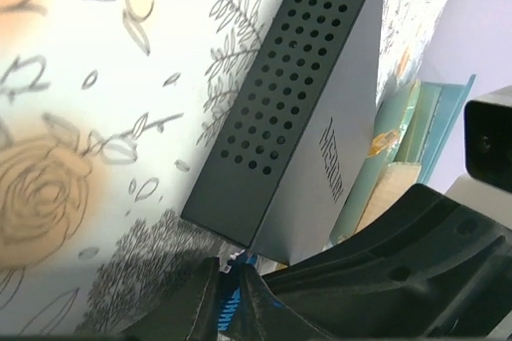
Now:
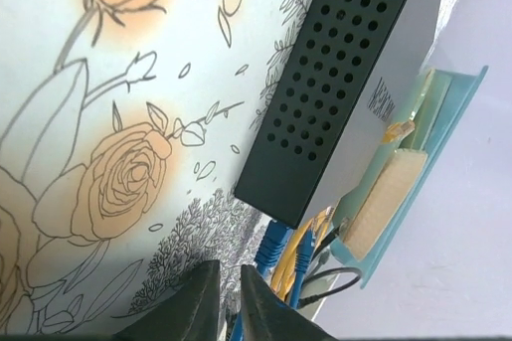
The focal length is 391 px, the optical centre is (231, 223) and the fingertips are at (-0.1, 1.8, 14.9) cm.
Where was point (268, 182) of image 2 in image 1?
[222, 202]
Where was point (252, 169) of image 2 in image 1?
[203, 188]
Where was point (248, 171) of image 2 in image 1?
[198, 190]
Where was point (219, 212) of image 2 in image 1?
[175, 234]
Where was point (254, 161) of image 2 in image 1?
[205, 179]
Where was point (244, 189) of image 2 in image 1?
[194, 210]
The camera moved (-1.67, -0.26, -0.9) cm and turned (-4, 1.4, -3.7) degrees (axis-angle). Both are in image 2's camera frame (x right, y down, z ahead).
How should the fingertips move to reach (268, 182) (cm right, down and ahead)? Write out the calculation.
Same point in image 1: (222, 202)
Lens distortion: small
Without the rotation = (222, 202) rotated by (4, -1.4, 3.7) degrees = (215, 174)
Disparity in x = 215 - 268 = -53 px
Pixels from centre = 215 - 231 = -16 px
Depth = (focal length * move right - pixels from centre * move ahead) / disparity = (391 * (-1.67) - (-16) * (-0.9)) / (-53) = (-652.97 - 14.4) / (-53) = -667.37 / (-53) = 12.6 cm
Right of the camera = (x - centre x) * depth / focal length = (268 - 231) * 12.6 / 391 = 1.2 cm
Down from the camera = (y - centre y) * depth / focal length = (182 - 223) * 12.6 / 391 = -1.3 cm
Offset = (right, down, depth) - fingertips = (1.2, -1.3, 12.6) - (-0.1, 1.8, 14.9) = (1.3, -3.1, -2.3) cm
Between the fingers? no
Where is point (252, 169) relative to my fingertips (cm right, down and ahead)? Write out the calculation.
Same point in image 1: (203, 188)
Lens distortion: small
Without the rotation = (203, 188) rotated by (4, -1.4, 3.7) degrees = (196, 158)
Disparity in x = 196 - 252 = -56 px
Pixels from centre = 196 - 231 = -35 px
Depth = (focal length * move right - pixels from centre * move ahead) / disparity = (391 * (-1.67) - (-35) * (-0.9)) / (-56) = (-652.97 - 31.5) / (-56) = -684.47 / (-56) = 12.2 cm
Right of the camera = (x - centre x) * depth / focal length = (252 - 231) * 12.2 / 391 = 0.7 cm
Down from the camera = (y - centre y) * depth / focal length = (169 - 223) * 12.2 / 391 = -1.7 cm
Offset = (right, down, depth) - fingertips = (0.7, -1.7, 12.2) - (-0.1, 1.8, 14.9) = (0.8, -3.5, -2.7) cm
Between the fingers? no
